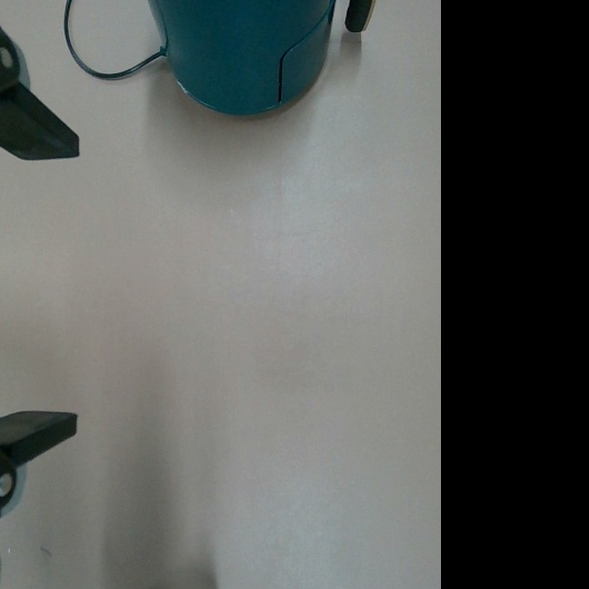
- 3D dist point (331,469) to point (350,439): 49 mm
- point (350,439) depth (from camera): 584 mm
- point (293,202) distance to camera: 619 mm
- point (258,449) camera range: 594 mm
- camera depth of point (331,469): 582 mm
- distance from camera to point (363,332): 594 mm
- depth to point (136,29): 662 mm
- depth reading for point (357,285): 600 mm
